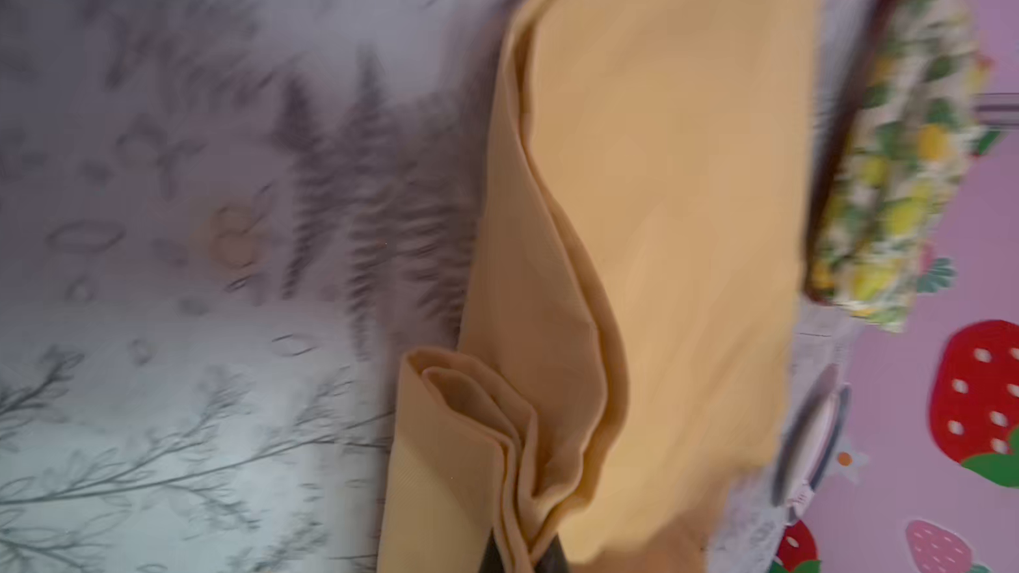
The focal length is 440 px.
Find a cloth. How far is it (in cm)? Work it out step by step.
Location: (917, 132)
Endpoints: (847, 138), (962, 176)
Size in pixels = √((962 − 847)² + (176 − 138)²) = 121 px
Actual size ≈ 7.7 cm
Distance from the camera = focal length × actual size ÷ size in pixels = 440 × 7.7 ÷ 121 = 28.0 cm
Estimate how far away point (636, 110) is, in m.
0.16
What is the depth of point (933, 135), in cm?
27.5
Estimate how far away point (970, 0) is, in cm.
45.4
